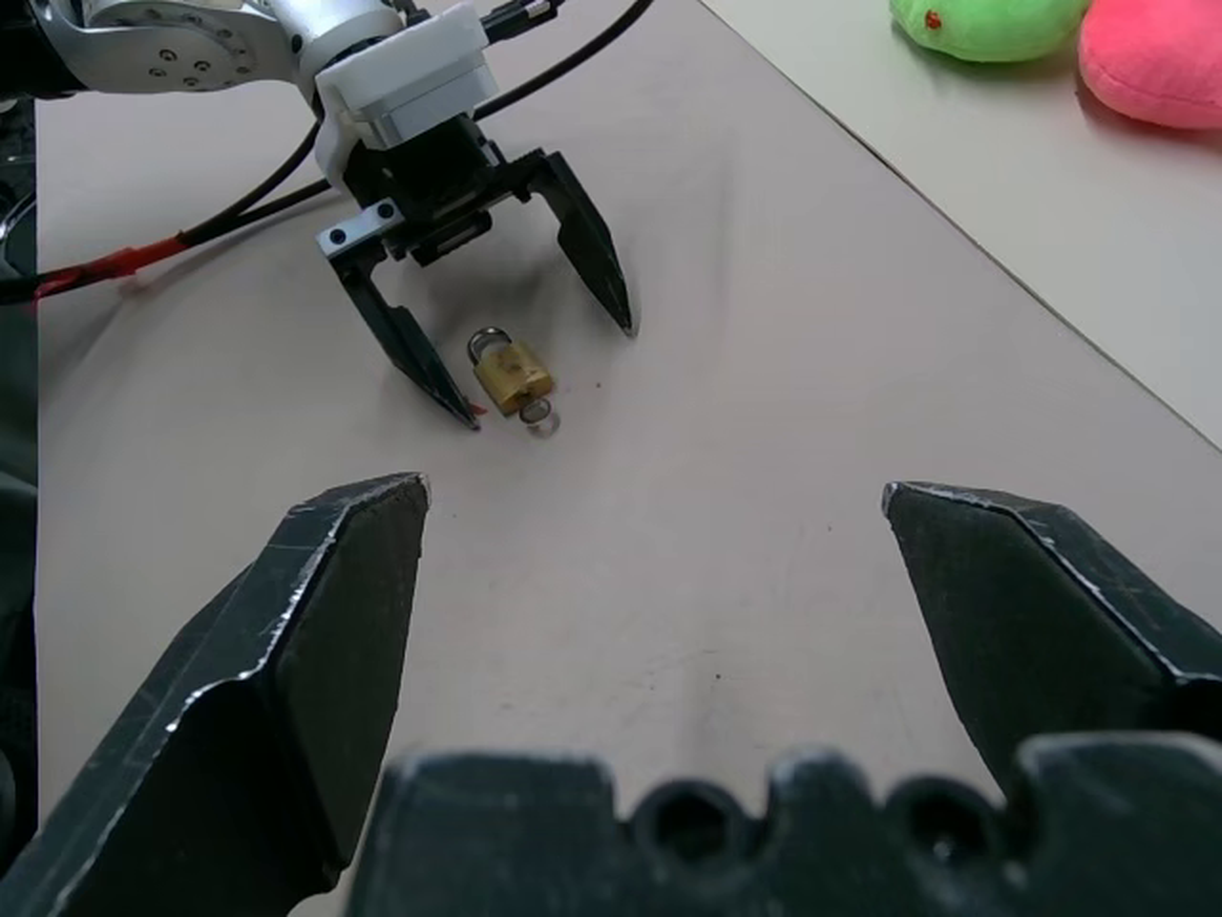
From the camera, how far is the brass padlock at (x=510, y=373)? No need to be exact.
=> The range from the camera to the brass padlock at (x=510, y=373) is 273 millimetres.
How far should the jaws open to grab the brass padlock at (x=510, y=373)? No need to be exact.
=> A gripper closing on the brass padlock at (x=510, y=373) needs an opening of about 21 millimetres.
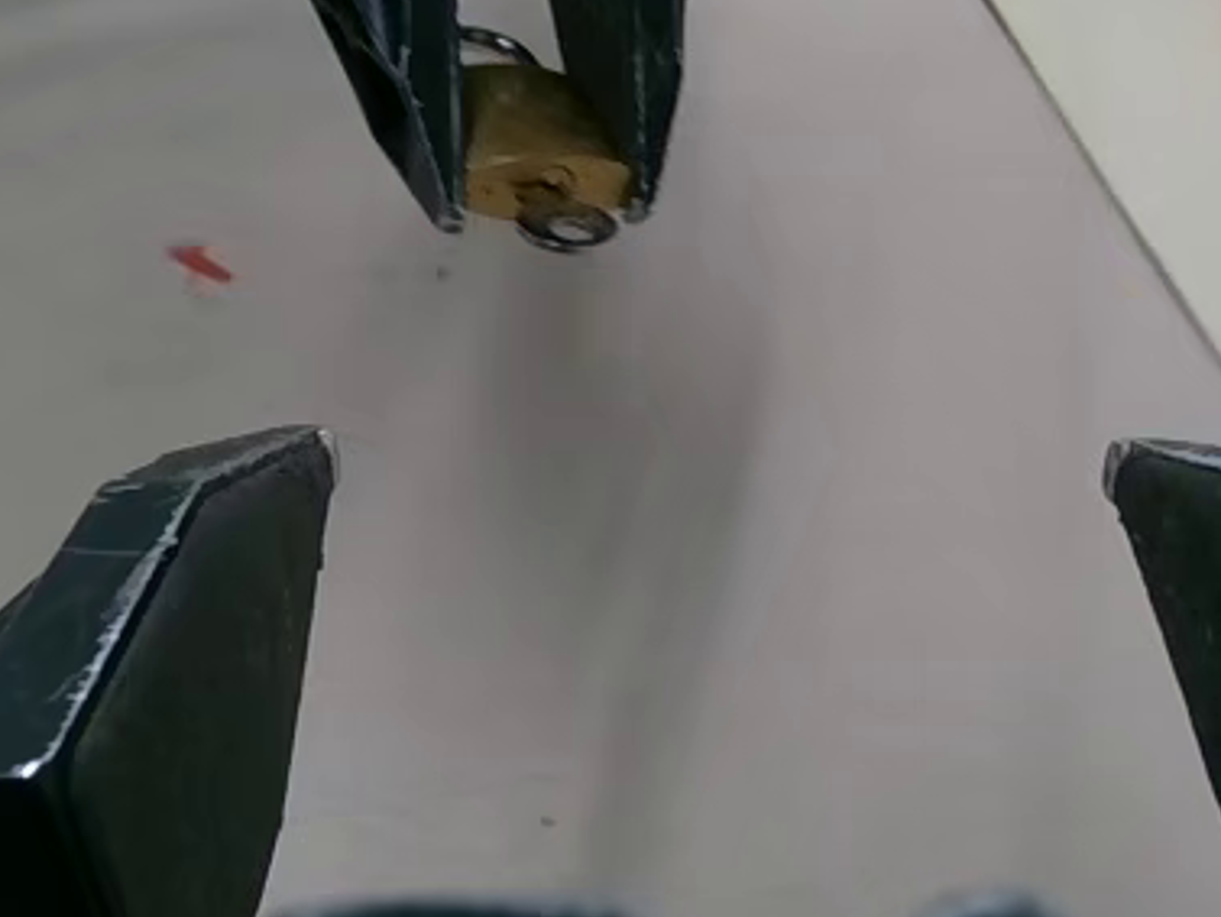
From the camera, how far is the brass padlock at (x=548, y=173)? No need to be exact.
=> The range from the camera to the brass padlock at (x=548, y=173) is 158 millimetres.
